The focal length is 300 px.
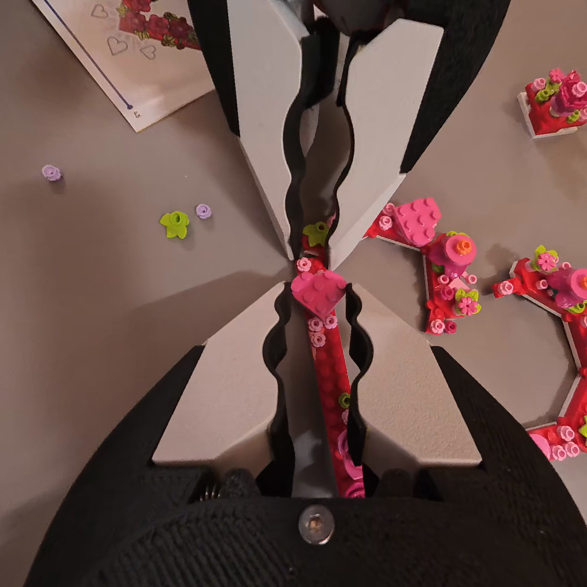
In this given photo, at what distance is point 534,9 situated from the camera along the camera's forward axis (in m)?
0.220

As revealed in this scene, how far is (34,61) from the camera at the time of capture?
0.640ft

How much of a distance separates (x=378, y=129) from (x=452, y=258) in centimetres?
7.5

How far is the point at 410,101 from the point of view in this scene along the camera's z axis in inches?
3.85

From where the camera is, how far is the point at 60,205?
17.6 centimetres

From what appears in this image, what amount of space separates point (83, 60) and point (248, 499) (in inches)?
9.66

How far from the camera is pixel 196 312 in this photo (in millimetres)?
165

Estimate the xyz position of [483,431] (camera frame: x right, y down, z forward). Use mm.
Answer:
(43, 31, 63)

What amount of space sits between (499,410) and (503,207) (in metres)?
0.164

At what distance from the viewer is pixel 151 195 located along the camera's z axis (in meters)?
0.179

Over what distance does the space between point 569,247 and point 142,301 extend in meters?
0.253

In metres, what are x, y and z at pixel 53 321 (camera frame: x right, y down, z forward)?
(-0.118, 0.015, 0.162)

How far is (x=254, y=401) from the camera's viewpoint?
76mm

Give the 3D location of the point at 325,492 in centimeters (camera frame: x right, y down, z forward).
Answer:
(1.7, 10.0, 14.5)

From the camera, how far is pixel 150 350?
160 millimetres

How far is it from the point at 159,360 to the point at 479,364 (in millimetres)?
172

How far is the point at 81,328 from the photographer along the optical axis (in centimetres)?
16.1

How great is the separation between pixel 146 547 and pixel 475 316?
0.178 m
